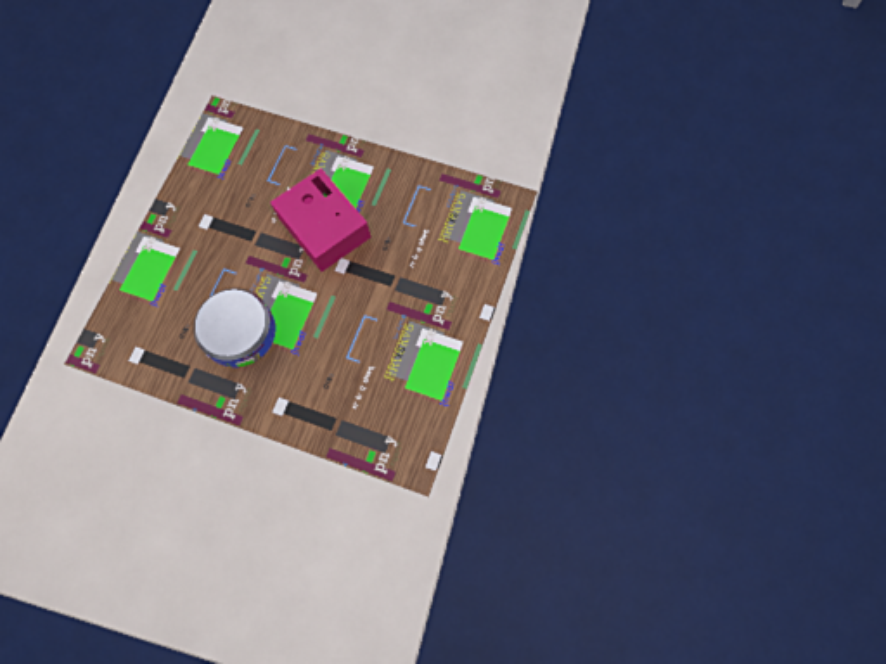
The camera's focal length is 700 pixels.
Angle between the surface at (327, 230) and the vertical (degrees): 90 deg
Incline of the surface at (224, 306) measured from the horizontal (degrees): 0 deg
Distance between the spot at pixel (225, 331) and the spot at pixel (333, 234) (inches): 6.3 inches
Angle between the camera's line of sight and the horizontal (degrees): 71 deg
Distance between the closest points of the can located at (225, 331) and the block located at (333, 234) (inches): 2.9 inches
